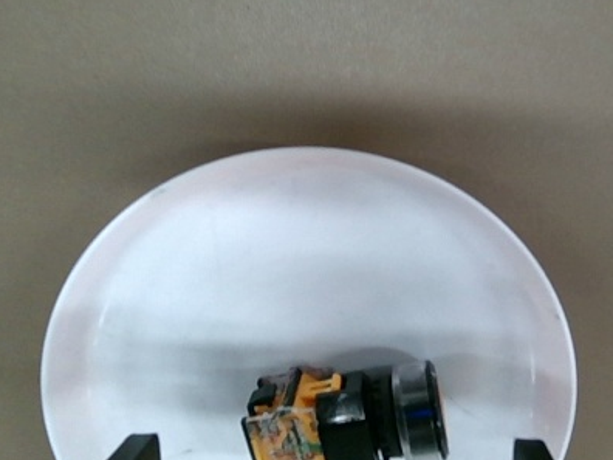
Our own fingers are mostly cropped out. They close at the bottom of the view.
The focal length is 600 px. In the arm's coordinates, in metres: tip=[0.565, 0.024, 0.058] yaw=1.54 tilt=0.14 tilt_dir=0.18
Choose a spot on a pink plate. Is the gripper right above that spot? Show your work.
Pink plate: pixel (192, 262)
Going straight down, the gripper lands at: (344, 389)
Gap right in the picture ≈ -0.051 m
Gap up in the picture ≈ 0.038 m
Picture right, in the arm's axes = (cos(yaw), sin(yaw)) = (cos(1.54), sin(1.54)) = (0.031, 1.000)
Picture up, in the arm's axes = (-sin(yaw), cos(yaw)) = (-1.000, 0.031)
Move = gap right · picture right + gap up · picture up = -0.051 · (0.031, 1.000) + 0.038 · (-1.000, 0.031) = (-0.040, -0.050) m
Goal = tip + move = (0.565, 0.024) + (-0.040, -0.050) = (0.525, -0.026) m
Distance to move = √((-0.040)² + (-0.050)²) = 0.064 m
Lined up (within 0.02 m)? 0.064 ≥ 0.02, so no
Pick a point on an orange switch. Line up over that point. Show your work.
Orange switch: pixel (341, 428)
Going straight down, the gripper lands at: (344, 389)
Gap right in the picture ≈ -0.002 m
Gap up in the picture ≈ -0.010 m
Picture right, in the arm's axes = (cos(yaw), sin(yaw)) = (cos(1.54), sin(1.54)) = (0.031, 1.000)
Picture up, in the arm's axes = (-sin(yaw), cos(yaw)) = (-1.000, 0.031)
Move = gap right · picture right + gap up · picture up = -0.002 · (0.031, 1.000) + (-0.010) · (-1.000, 0.031) = (0.010, -0.002) m
Goal = tip + move = (0.565, 0.024) + (0.010, -0.002) = (0.575, 0.022) m
Distance to move = √(0.010² + (-0.002)²) = 0.010 m
Already lined up (within 0.02 m)? 0.010 < 0.02, so yes
